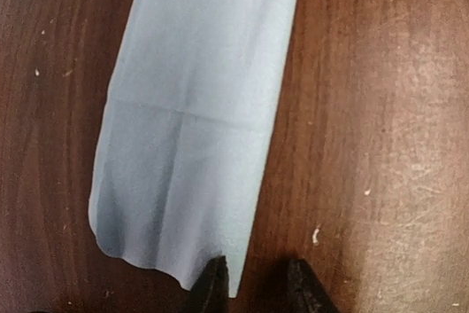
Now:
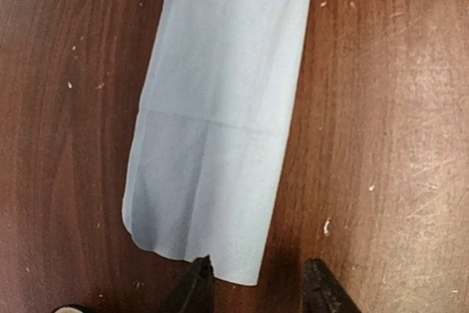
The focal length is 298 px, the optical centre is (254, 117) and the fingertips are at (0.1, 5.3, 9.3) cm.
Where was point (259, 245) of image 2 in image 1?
[238, 255]
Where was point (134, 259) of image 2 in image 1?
[100, 266]
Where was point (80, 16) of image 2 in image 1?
out of view
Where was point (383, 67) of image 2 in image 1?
[382, 56]
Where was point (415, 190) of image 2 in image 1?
[416, 194]
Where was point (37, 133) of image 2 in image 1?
[4, 125]
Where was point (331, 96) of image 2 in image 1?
[323, 86]
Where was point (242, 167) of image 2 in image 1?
[218, 166]
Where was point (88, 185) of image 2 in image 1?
[54, 183]
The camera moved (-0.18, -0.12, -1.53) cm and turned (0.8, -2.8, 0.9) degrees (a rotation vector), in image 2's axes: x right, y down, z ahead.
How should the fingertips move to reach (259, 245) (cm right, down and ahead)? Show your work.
In image 1: (238, 255)
Lens distortion: too large to triangulate
Depth ≈ 11.3 cm
Right of the camera ≈ 0.2 cm
Down from the camera ≈ 5.1 cm
Offset = (right, down, depth) − fingertips = (0.2, 5.1, 11.3) − (0.1, 5.3, 9.3) = (0.1, -0.2, 2.0) cm
Between the fingers? no
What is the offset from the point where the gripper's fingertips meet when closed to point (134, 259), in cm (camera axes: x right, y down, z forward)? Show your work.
In image 1: (100, 266)
Lens distortion: too large to triangulate
Depth ≈ 12.6 cm
Right of the camera ≈ -5.9 cm
Down from the camera ≈ 6.9 cm
Offset = (right, down, depth) − fingertips = (-5.9, 6.9, 12.6) − (0.1, 5.3, 9.3) = (-6.0, 1.6, 3.3) cm
Between the fingers? no
